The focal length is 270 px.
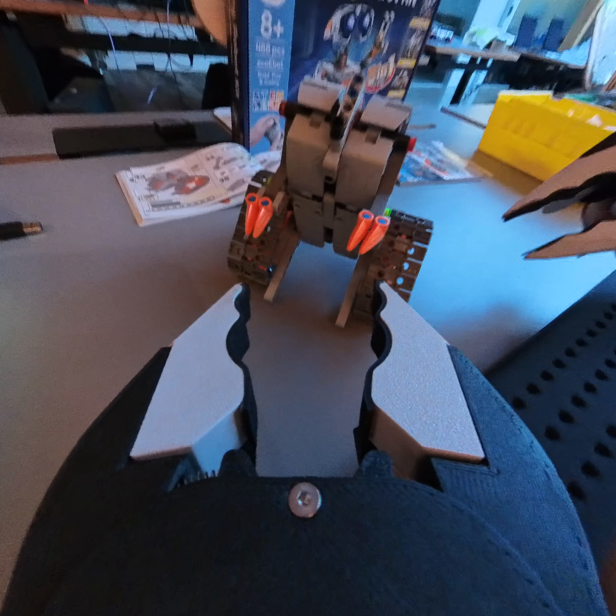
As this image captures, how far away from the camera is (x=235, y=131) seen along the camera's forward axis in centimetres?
43.8

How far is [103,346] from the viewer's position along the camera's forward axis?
0.671 ft

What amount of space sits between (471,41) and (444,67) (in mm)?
601

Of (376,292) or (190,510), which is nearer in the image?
(190,510)

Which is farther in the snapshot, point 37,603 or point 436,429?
point 436,429

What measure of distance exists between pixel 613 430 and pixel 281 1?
522 millimetres

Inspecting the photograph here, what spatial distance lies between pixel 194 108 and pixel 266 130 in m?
2.906

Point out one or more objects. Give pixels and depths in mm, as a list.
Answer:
- open instruction booklet (184, 183): 362 mm
- blue kit box (325, 52): 384 mm
- black perforated board (580, 388): 201 mm
- yellow bin (545, 130): 505 mm

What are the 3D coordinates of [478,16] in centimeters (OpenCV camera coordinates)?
(295.2, -504.3, 471.4)

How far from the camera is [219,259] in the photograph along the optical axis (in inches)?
11.05

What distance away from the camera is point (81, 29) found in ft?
3.742

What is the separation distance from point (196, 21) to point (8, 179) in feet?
4.622

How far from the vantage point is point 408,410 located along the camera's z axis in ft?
0.228

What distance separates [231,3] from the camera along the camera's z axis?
323 mm

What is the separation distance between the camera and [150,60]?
3.397 meters

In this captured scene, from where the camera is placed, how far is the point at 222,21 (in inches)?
14.56

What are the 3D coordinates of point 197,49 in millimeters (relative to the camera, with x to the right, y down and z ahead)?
(-522, -1224, 1319)

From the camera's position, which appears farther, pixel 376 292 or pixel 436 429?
pixel 376 292
